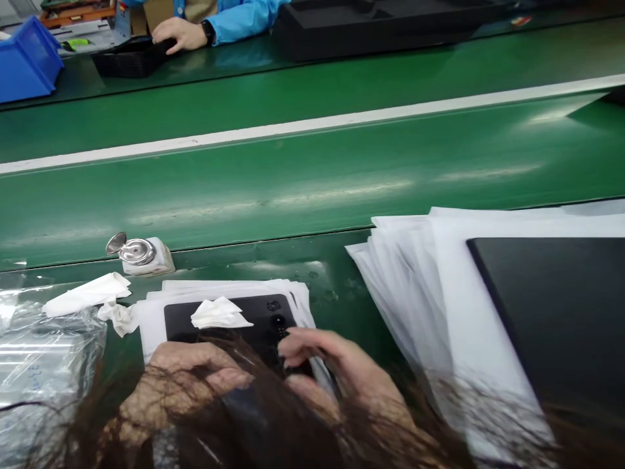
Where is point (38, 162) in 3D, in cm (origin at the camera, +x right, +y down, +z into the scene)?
(-53.9, -21.7, 22.5)

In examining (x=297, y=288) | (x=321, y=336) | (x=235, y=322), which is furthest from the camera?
(x=297, y=288)

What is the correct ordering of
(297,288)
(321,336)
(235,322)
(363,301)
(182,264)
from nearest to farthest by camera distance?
(321,336) → (235,322) → (182,264) → (297,288) → (363,301)

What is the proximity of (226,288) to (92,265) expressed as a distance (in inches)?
8.52

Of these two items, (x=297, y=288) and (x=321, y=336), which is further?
(x=297, y=288)

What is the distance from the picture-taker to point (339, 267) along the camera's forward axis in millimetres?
370

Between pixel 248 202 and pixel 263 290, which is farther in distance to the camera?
pixel 248 202

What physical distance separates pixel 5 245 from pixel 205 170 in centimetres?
43.2

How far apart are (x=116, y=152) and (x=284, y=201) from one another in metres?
0.378

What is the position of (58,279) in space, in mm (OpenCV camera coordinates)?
(-346, 98, 178)

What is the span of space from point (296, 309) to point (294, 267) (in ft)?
0.246

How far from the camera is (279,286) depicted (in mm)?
298

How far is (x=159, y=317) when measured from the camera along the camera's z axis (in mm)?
214

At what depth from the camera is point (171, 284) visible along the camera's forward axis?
0.807 feet

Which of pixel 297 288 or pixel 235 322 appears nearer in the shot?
pixel 235 322

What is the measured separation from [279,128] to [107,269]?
0.500m

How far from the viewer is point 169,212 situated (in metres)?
0.308

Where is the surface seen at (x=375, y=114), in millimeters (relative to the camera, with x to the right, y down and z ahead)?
(114, -327, 551)

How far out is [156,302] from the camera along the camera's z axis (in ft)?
0.726

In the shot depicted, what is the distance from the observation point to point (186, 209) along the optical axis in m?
0.321

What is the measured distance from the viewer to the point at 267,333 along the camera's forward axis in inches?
10.30

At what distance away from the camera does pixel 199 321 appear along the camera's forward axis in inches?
8.81

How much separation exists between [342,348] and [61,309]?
347 millimetres
